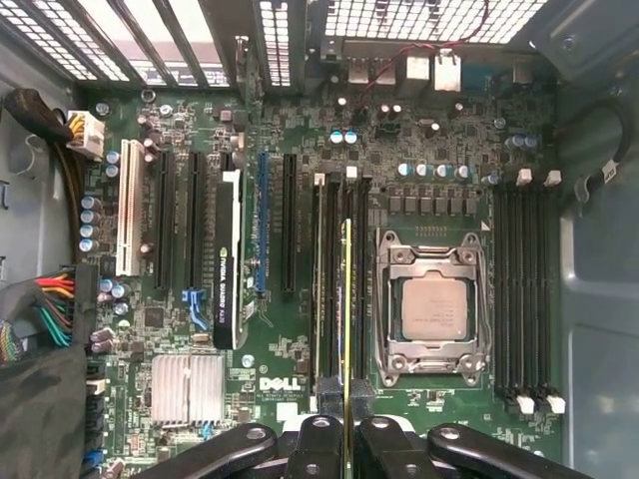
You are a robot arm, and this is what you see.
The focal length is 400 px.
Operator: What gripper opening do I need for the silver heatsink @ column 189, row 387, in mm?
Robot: 44
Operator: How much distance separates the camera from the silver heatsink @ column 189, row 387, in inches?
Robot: 9.6
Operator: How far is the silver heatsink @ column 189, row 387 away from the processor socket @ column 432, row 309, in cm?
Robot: 16.2
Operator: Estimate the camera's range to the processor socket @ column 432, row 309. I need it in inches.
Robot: 10.2
